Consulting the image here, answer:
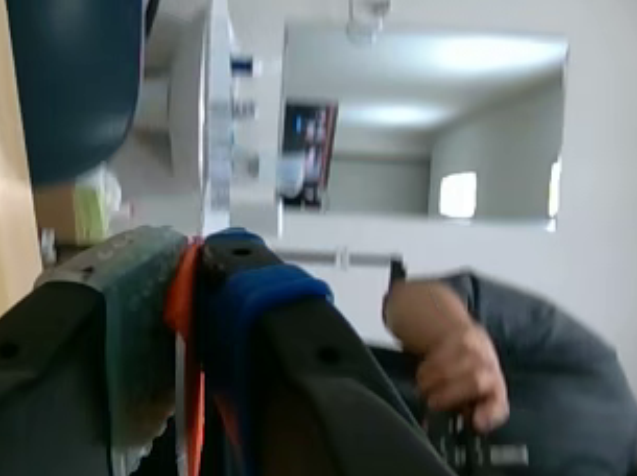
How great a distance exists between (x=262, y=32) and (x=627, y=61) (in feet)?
3.697

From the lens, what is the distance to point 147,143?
240.5 centimetres

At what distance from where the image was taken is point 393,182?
116.77 inches

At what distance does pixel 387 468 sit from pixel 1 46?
50.8cm

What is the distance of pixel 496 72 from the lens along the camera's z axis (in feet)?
8.941

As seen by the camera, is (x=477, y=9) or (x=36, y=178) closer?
(x=36, y=178)

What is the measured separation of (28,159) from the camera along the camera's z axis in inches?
23.37

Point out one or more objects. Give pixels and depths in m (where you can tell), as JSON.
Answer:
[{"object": "paddle", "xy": [138, 349]}, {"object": "person", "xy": [573, 412], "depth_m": 1.077}]

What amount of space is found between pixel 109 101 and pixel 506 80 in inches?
91.44

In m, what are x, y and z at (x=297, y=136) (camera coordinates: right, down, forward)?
(-0.074, -0.344, 2.781)

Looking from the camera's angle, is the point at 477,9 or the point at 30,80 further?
the point at 477,9

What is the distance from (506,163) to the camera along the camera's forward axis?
9.466ft

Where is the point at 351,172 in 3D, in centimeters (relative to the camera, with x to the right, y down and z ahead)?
(11.6, -23.7, 296.1)

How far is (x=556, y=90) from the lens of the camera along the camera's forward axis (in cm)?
259.0

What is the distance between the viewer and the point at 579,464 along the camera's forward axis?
1.052 m

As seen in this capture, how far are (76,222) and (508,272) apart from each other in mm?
1314

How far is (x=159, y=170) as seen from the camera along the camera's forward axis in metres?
2.407

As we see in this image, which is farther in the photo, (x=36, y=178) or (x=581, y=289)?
(x=581, y=289)
